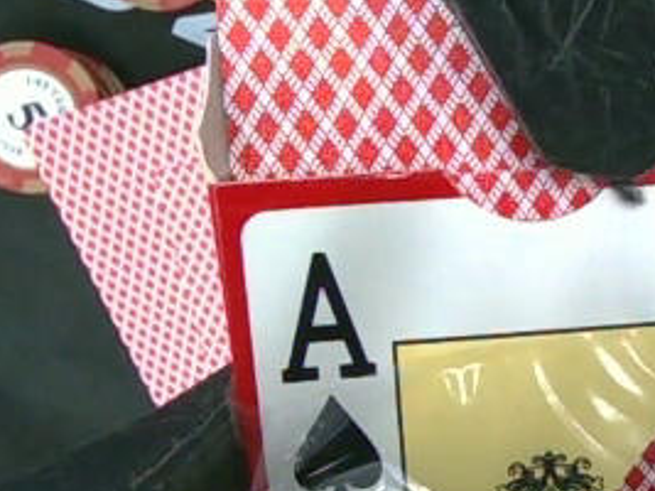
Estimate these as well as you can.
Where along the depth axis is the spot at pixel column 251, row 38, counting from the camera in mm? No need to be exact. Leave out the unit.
110

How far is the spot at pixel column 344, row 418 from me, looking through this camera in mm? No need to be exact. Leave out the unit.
112

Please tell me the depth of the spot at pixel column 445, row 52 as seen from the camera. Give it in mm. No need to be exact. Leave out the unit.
106

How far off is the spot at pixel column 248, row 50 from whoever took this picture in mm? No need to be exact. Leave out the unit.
110

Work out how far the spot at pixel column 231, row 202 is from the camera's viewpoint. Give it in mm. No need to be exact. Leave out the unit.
109

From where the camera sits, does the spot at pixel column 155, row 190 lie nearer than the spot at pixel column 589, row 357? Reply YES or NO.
NO

